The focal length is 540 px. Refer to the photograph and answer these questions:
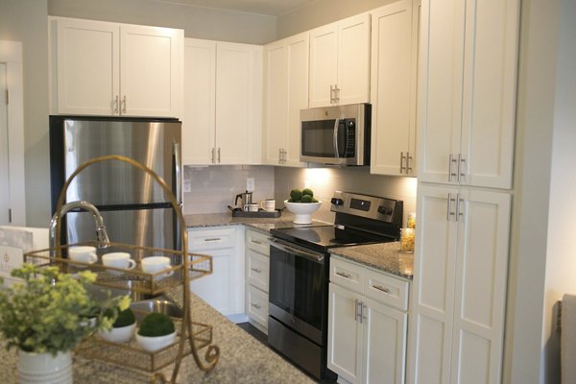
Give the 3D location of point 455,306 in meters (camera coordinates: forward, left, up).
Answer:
(2.50, -0.77, -0.53)

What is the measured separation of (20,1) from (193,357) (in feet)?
10.7

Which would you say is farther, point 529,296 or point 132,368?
point 529,296

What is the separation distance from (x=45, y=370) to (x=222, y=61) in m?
3.65

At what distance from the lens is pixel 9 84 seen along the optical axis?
12.2 feet

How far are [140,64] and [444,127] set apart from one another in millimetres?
2458

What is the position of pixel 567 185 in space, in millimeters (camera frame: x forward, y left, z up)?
(2174, -1125, 25)

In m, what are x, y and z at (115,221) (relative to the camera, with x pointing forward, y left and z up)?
(3.72, 1.19, -0.20)

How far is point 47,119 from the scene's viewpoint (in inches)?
151

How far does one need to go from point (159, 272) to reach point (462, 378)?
177 centimetres

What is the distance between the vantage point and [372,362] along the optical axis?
301cm

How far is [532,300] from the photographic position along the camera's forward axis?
7.17ft

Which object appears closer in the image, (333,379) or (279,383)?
(279,383)

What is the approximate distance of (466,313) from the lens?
2451 mm

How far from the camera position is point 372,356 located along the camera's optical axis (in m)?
3.00

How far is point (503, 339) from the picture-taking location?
2303 millimetres

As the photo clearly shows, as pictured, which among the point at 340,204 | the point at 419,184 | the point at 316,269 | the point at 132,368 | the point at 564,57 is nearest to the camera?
the point at 132,368

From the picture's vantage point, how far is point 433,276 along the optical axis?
102 inches

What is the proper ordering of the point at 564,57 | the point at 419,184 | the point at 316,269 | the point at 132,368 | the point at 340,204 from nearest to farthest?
the point at 132,368 → the point at 564,57 → the point at 419,184 → the point at 316,269 → the point at 340,204

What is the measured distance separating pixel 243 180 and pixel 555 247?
3285 millimetres

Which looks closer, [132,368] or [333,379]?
[132,368]

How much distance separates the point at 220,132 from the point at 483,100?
267 cm

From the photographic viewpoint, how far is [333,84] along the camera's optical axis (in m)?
3.77
